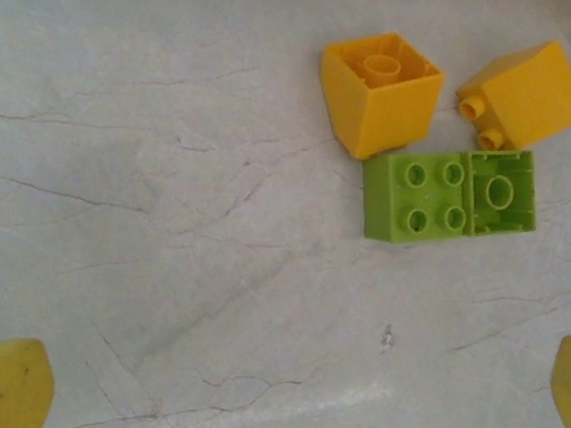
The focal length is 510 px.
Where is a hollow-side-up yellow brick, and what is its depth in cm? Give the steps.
Pixel: (383, 94)
Endpoints: (326, 106), (442, 79)
Size in pixels = sqrt((442 - 326)^2 + (106 - 79)^2) = 119 px
Physical size: about 4.2 cm
Depth = focal length * physical size / size in pixels = 510 * 4.2 / 119 = 18.0 cm
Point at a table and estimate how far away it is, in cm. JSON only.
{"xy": [85, 184], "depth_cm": 15.9}
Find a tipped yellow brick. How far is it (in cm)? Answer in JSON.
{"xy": [522, 94], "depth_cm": 19.4}
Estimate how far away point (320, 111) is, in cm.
18.9
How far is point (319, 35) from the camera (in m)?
0.19
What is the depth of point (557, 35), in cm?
23.5
